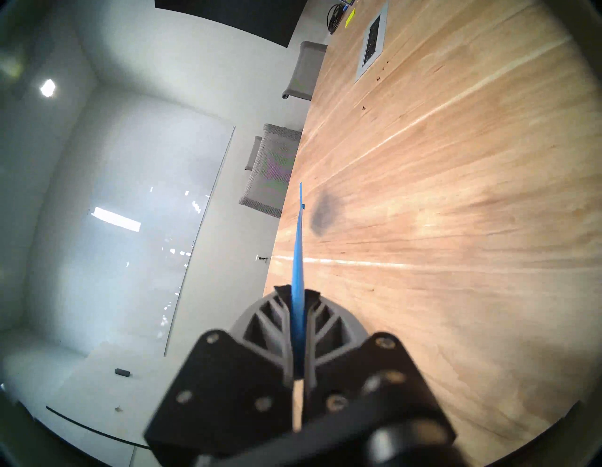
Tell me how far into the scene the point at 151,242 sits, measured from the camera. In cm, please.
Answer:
229.5
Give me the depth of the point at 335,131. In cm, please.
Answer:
59.3
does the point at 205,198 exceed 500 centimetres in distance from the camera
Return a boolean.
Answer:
false
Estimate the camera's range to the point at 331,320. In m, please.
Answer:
0.093
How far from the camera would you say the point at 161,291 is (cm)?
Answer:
229.1
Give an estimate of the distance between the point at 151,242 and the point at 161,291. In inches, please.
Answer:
20.8
